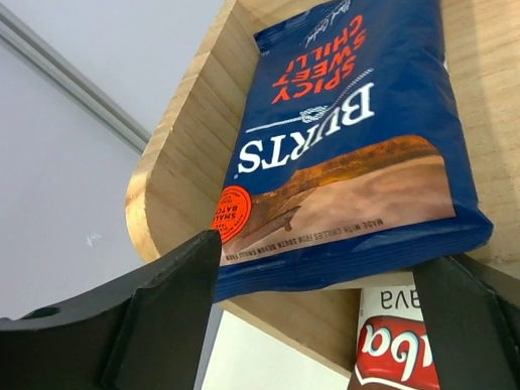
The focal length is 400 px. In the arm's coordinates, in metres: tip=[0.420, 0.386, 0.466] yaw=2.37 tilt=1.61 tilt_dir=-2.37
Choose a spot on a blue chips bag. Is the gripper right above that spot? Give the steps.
Blue chips bag: pixel (349, 181)
Spot straight below the gripper: (313, 240)
Error right in the picture ≈ 0.024 m
Error up in the picture ≈ 0.004 m
Picture right, in the arm's axes = (cos(yaw), sin(yaw)) = (cos(2.37), sin(2.37)) = (-0.717, 0.697)
Picture up, in the arm's axes = (-sin(yaw), cos(yaw)) = (-0.697, -0.717)
Move = error right × picture right + error up × picture up = 0.024 × (-0.717, 0.697) + 0.004 × (-0.697, -0.717) = (-0.020, 0.014) m
New position = tip + move = (0.420, 0.386) + (-0.020, 0.014) = (0.400, 0.400) m
Length of the move = √((-0.020)² + 0.014²) = 0.024 m
Lined up (within 0.02 m)? 0.024 ≥ 0.02, so no
